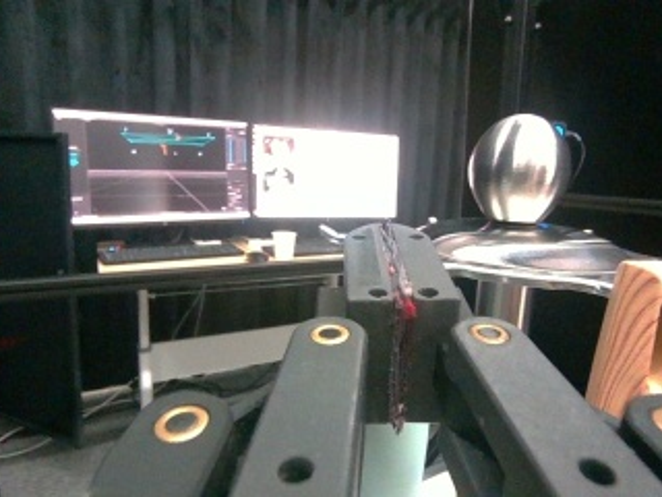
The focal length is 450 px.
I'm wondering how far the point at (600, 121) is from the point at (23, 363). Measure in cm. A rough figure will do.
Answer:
That's roughly 199 centimeters.
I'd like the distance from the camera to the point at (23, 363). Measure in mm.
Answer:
It's about 1553 millimeters away.
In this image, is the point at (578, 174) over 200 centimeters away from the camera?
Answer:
no
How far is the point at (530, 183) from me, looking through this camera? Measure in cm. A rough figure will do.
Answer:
I'd say 14 centimeters.
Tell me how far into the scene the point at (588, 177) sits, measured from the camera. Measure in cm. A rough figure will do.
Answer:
Estimated at 130 centimeters.
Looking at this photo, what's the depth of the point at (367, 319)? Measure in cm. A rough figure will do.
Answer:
The camera is 8 centimeters from the point at (367, 319).
